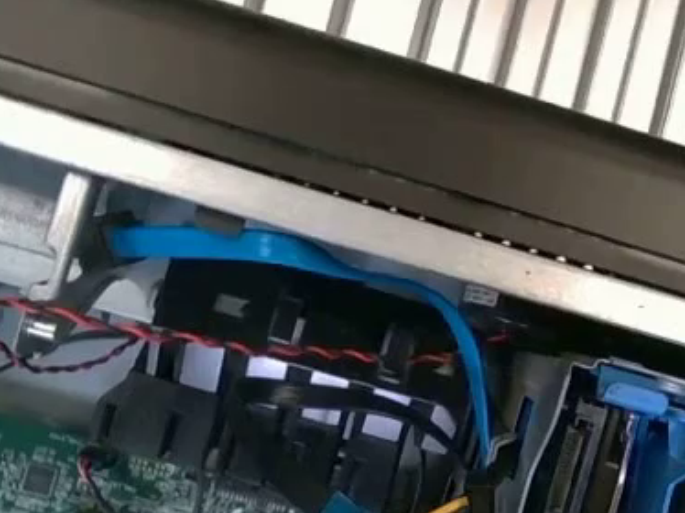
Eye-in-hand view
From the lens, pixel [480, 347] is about 22.0 centimeters away.
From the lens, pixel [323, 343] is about 23.0 centimeters away.
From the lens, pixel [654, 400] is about 16.9 centimeters away.
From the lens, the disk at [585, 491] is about 17.8 centimeters away.
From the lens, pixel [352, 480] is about 23.8 centimeters away.
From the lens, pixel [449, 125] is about 16.7 centimeters away.
